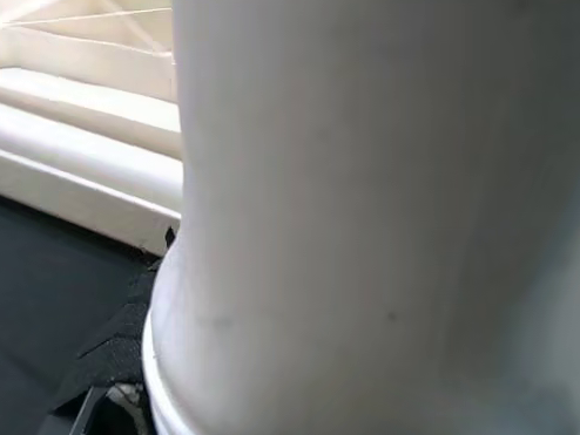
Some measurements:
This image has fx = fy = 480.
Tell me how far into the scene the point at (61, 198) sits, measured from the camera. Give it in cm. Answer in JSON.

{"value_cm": 21.9}

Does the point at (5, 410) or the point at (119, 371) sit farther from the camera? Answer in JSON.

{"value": "point at (5, 410)"}

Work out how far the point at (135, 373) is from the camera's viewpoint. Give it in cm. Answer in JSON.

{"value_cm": 6.2}

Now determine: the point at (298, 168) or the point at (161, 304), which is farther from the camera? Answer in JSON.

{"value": "point at (161, 304)"}

